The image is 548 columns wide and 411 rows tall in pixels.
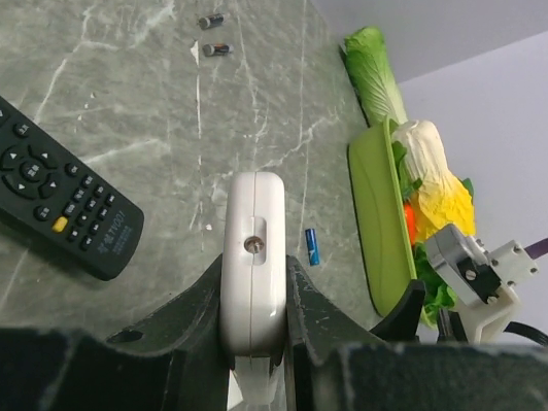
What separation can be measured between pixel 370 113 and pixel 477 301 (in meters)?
0.643

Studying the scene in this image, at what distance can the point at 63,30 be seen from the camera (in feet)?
0.820

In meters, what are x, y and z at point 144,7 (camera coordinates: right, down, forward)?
(-0.102, -0.156, 0.321)

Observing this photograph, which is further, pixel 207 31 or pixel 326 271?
pixel 326 271

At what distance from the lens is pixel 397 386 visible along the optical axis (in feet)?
0.104

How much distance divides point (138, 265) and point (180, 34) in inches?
8.29

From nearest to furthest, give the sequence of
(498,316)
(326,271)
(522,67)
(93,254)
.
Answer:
1. (93,254)
2. (498,316)
3. (326,271)
4. (522,67)

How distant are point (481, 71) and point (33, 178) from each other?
91.7 cm

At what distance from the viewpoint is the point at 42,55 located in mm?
234

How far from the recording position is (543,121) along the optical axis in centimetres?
77.7

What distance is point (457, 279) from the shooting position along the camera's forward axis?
0.758 feet

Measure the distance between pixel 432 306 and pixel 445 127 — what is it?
0.458 m

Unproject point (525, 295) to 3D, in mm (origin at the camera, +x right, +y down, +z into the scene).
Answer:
(462, 164, 724)

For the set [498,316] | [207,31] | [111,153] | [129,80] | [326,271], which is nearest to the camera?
[498,316]

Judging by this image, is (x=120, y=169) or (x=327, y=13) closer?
(x=120, y=169)

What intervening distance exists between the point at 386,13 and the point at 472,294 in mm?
680

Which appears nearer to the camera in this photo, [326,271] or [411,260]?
[326,271]

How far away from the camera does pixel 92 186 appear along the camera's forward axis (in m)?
0.214

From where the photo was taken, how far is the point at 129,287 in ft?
0.814

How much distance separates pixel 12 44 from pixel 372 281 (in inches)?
21.16

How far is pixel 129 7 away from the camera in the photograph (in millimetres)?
305

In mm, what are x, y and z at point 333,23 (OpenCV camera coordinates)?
(114, -349, 777)

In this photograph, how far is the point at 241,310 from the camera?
0.095 metres
